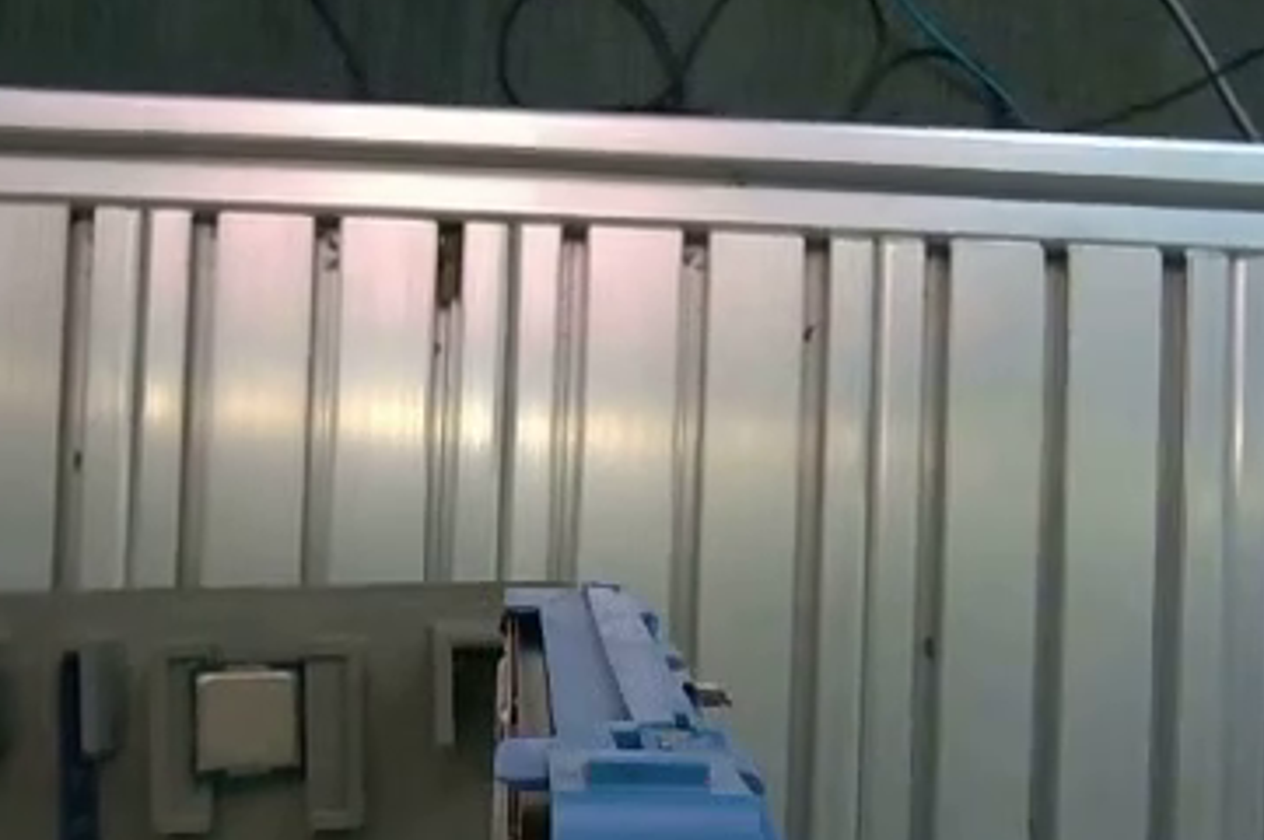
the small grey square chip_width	3.2 cm
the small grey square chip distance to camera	42.9 cm
